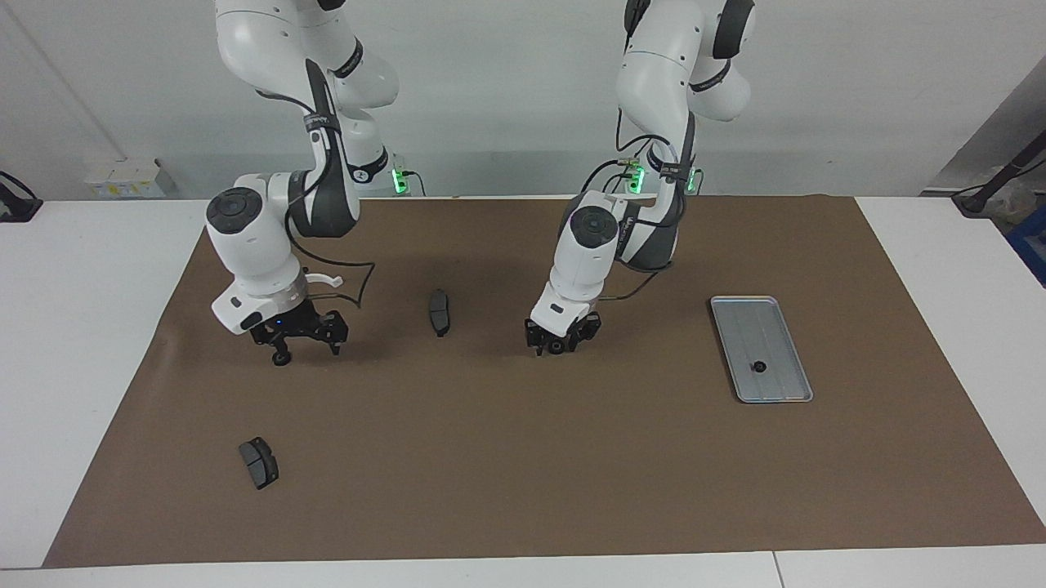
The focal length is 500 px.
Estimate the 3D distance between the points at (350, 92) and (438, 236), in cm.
36.1
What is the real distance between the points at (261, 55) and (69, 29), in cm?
131.7
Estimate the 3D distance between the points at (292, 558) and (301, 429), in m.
0.208
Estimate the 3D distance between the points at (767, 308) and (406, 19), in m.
1.287
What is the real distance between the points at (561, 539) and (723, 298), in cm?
59.4
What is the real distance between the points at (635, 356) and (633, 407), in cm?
10.9
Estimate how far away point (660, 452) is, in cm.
87.9
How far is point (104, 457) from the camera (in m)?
0.852
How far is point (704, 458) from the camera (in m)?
0.875
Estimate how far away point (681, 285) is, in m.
1.095
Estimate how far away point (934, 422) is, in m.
0.928
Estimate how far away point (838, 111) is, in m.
1.838
